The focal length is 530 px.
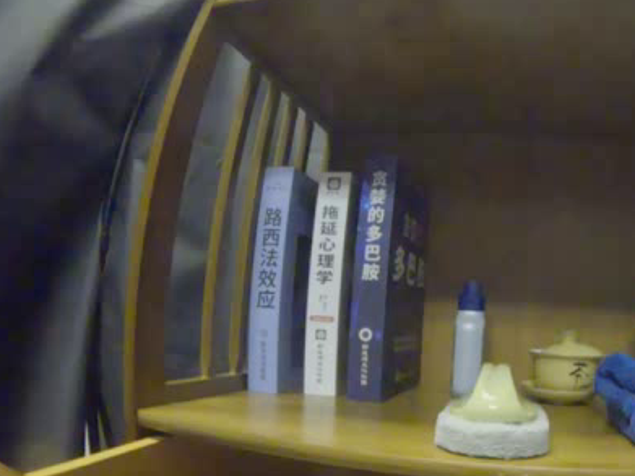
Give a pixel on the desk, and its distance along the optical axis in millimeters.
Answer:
(372,439), 334 millimeters

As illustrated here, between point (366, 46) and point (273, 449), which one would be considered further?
point (366, 46)

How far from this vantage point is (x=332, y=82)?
57.4 centimetres

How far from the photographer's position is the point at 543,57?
44.5cm

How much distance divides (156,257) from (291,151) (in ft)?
0.958

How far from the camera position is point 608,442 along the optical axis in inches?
12.10

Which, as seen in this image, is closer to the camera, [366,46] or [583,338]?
[366,46]

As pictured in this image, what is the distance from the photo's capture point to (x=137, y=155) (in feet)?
2.739

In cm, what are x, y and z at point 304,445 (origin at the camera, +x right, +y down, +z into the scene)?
(-1.6, 14.7, 31.4)

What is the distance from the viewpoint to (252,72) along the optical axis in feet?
1.752

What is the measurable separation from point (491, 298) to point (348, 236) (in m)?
0.220

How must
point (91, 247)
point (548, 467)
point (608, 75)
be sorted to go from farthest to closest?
point (91, 247) > point (608, 75) > point (548, 467)

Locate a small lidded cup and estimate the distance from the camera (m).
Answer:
(565, 366), 0.472 m

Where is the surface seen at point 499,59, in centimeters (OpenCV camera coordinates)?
(15.8, -20.2, 46.6)

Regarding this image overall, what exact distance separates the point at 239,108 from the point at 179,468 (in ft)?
1.219

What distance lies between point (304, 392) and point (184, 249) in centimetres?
38.5

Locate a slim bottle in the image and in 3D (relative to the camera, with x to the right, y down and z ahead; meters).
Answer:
(471, 338), at (0.160, 0.122, 0.533)

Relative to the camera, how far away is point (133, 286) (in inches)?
15.15

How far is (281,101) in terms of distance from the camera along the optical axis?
24.09 inches

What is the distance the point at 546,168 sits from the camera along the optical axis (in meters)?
0.637
